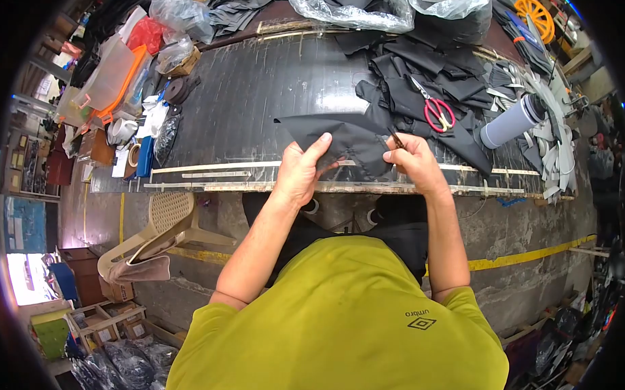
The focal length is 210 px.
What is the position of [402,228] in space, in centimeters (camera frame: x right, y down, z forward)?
(25.5, 9.5, 54.9)

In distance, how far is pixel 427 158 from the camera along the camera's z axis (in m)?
0.292

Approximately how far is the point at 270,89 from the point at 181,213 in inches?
30.29

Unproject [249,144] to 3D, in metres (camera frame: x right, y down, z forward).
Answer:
(-0.173, -0.140, 0.550)

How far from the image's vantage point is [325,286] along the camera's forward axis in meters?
0.285

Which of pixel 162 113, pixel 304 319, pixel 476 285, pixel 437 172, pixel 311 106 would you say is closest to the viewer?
pixel 304 319

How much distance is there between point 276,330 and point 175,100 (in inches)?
30.87

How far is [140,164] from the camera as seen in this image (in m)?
0.569

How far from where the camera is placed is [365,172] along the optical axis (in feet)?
1.099

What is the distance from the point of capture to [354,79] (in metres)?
0.547

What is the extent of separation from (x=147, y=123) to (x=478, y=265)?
79.64 inches

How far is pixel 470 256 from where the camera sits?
1089 mm

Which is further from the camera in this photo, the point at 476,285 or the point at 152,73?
the point at 476,285

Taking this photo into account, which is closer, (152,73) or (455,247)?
(455,247)

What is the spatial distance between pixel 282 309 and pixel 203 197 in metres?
1.437

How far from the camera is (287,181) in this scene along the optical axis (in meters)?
0.321

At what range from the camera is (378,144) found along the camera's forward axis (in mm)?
324

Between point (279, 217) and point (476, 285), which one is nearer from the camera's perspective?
point (279, 217)

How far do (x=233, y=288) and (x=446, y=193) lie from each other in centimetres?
41.7

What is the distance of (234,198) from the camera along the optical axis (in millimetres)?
1413

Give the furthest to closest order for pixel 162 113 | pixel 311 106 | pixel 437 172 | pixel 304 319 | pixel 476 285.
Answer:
pixel 476 285 → pixel 162 113 → pixel 311 106 → pixel 437 172 → pixel 304 319

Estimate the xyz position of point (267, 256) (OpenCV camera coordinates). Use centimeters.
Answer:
(-8.0, 10.9, 35.4)

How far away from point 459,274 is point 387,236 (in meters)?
0.259
